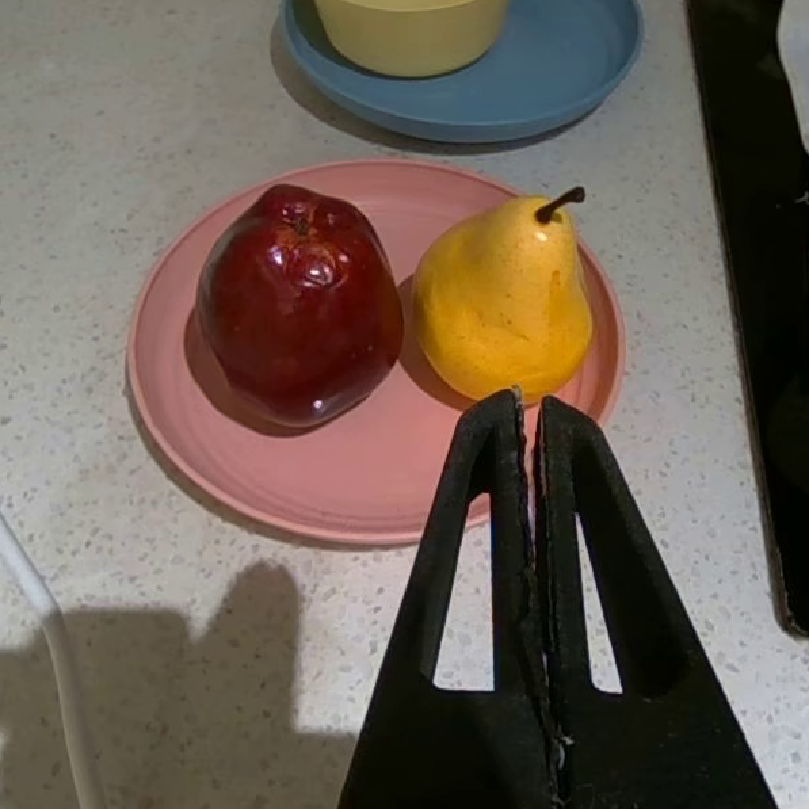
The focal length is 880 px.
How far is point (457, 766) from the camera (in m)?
0.078
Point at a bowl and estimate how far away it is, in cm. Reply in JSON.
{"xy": [413, 18], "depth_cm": 45.1}
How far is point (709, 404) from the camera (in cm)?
38.5
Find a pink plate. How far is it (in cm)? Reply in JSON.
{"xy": [336, 483], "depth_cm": 35.4}
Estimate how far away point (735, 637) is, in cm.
32.9
